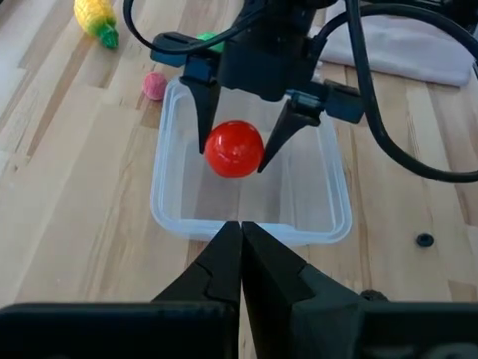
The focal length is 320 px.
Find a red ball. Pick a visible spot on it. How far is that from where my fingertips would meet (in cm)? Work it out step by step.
Where the fingertips would meet: pixel (246, 239), depth ≈ 11.0 cm
Red ball: pixel (234, 148), depth ≈ 30.6 cm
Forward = object depth - fingertip depth = 30.6 - 11.0 = 19.6 cm
Right of the fingertips ≈ 0.7 cm
Down from the fingertips ≈ -5.2 cm
Distance = √(forward² + right² + down²) = √(19.6² + 0.7² + (-5.2)²) = 20.3 cm
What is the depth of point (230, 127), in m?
0.311
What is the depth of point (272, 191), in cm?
36.2
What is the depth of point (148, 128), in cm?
38.3
